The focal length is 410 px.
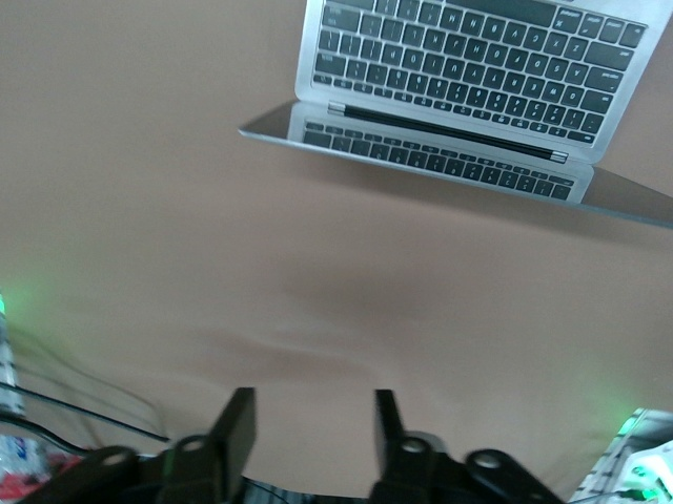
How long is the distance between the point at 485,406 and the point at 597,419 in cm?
15.4

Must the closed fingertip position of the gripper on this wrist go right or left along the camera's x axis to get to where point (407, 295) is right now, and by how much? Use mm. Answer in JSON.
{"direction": "right", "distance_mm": 88}

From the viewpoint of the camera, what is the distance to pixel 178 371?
20.76 inches

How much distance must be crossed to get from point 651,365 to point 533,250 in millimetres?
235

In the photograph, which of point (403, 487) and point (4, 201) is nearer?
point (403, 487)

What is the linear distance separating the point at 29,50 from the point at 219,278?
27.7cm

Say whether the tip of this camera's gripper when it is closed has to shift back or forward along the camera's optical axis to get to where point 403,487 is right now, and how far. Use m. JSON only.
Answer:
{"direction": "back", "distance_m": 0.073}

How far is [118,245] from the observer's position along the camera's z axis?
0.453m

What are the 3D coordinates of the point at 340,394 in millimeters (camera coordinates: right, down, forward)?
(1, 181, 534)

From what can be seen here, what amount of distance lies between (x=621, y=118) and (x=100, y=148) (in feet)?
1.667

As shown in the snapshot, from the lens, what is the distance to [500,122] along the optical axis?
38.1 cm

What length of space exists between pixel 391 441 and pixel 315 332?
37.8 cm

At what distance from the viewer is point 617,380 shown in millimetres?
512

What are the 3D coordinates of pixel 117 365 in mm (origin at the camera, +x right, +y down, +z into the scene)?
(-290, 143, 527)

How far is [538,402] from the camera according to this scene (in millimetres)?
531

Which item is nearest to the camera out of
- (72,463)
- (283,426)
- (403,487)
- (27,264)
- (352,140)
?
(403,487)

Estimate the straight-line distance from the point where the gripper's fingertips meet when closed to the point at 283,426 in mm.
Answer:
442

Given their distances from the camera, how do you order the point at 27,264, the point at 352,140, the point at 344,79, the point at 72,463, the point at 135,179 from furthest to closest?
the point at 72,463, the point at 27,264, the point at 135,179, the point at 344,79, the point at 352,140

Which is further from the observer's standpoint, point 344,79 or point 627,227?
point 627,227

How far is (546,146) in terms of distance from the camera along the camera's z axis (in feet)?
1.278

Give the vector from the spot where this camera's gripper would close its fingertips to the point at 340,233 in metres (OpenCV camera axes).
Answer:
(0.011, -0.087, 0.275)

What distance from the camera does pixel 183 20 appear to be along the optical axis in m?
0.358

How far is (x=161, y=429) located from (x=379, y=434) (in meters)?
0.544

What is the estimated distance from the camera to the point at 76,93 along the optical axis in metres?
0.387

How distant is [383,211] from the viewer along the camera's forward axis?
427 millimetres

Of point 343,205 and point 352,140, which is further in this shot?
point 343,205

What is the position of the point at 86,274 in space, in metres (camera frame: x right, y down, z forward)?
(-0.294, 0.021, 0.470)
